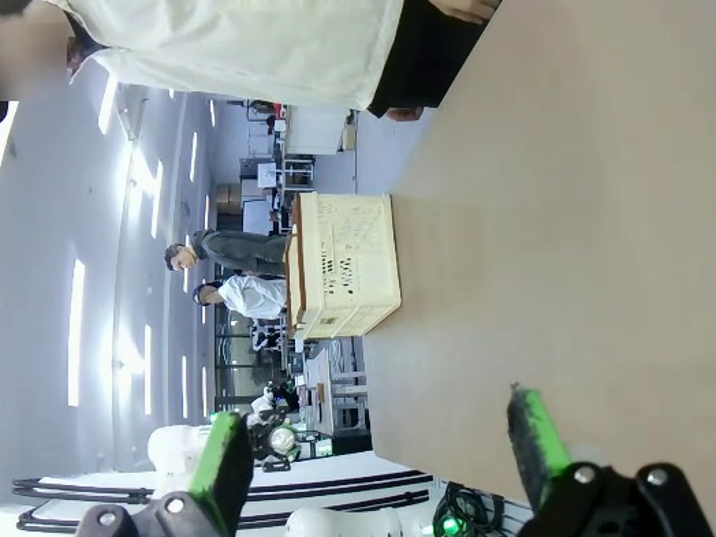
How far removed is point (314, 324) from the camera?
1.09m

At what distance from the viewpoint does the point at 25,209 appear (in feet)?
7.79

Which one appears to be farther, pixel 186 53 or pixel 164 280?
pixel 164 280

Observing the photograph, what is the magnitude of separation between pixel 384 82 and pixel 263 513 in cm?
153.7

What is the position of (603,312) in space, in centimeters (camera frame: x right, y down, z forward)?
(22.3, 4.0, 41.0)

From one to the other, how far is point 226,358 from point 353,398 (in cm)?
249.9

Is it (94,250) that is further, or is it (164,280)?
(164,280)

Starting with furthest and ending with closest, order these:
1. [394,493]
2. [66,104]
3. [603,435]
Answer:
[66,104] → [394,493] → [603,435]

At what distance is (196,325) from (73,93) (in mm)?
3493

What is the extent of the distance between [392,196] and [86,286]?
3.15 metres

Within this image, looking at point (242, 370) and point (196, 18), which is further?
point (242, 370)

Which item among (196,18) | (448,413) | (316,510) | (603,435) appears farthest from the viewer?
(316,510)

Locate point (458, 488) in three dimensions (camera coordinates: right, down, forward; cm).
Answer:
(21.1, 47.2, 96.8)

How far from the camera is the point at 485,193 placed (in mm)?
639

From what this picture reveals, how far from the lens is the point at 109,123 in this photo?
3.77 m

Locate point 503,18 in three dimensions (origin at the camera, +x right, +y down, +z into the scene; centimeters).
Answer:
(18.5, -32.6, 56.4)

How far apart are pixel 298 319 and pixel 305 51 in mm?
551

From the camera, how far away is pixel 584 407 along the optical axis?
431 millimetres

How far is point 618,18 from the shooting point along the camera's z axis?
1.181ft

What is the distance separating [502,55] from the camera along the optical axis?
1.882ft

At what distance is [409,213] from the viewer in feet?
3.17

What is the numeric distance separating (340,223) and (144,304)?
4527 millimetres

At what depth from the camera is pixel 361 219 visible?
1.05m
